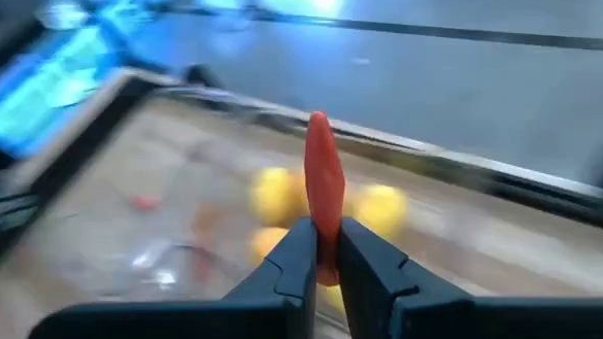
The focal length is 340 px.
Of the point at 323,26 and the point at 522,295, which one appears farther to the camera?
the point at 323,26

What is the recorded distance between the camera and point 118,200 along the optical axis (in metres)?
0.530

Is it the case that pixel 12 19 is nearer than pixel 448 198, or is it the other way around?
pixel 448 198

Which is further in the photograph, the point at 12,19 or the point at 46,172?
the point at 12,19

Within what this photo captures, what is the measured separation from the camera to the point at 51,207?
0.572 meters

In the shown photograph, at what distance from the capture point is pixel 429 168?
39.2 centimetres

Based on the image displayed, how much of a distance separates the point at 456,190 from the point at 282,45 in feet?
6.512

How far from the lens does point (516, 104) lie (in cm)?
140.3

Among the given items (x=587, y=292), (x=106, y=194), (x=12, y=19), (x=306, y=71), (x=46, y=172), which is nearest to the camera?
(x=587, y=292)

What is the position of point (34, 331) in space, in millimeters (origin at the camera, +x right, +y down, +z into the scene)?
(-29, 18, 36)

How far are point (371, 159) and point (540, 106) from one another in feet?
4.318

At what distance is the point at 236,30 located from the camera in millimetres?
2443

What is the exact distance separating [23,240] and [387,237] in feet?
1.928

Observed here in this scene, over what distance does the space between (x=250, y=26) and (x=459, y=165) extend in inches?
92.31

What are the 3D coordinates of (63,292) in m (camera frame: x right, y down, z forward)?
(-0.333, 0.171, 0.461)

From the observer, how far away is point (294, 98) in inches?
72.90

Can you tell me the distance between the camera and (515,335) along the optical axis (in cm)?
3.6

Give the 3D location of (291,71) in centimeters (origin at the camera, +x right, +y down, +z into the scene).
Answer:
(-6.0, -57.8, 198.9)

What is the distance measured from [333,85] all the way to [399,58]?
0.373 metres

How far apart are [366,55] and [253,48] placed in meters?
0.802

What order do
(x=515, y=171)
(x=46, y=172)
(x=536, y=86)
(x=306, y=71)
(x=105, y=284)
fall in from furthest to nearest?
1. (x=306, y=71)
2. (x=536, y=86)
3. (x=46, y=172)
4. (x=105, y=284)
5. (x=515, y=171)

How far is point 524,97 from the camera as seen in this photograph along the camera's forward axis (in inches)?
55.61

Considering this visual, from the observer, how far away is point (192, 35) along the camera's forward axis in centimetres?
260.3
